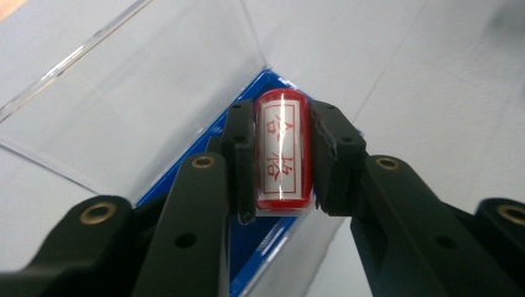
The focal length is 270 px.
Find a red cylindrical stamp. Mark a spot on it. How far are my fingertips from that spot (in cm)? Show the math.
Where the fingertips would meet: at (274, 137), depth ≈ 10.8 cm
Red cylindrical stamp: at (281, 105), depth ≈ 10.7 cm
Forward = object depth - fingertip depth = 10.7 - 10.8 = -0.1 cm
Right of the fingertips ≈ 0.3 cm
Down from the fingertips ≈ -1.2 cm
Distance = √(forward² + right² + down²) = √((-0.1)² + 0.3² + (-1.2)²) = 1.2 cm
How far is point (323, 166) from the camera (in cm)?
9.2
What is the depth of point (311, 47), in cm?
22.3
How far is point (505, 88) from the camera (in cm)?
21.3
